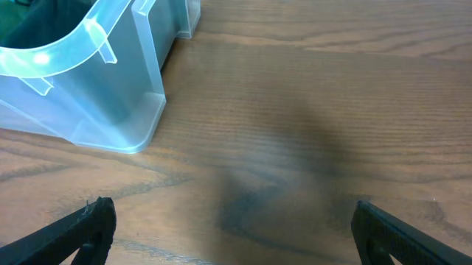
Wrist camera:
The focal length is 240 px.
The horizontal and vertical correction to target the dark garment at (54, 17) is 6.1 in to the left and 3.0 in up.
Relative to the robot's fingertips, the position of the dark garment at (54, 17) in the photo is higher.
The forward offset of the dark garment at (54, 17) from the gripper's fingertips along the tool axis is 6.0 in.
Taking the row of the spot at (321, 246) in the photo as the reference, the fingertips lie above it.
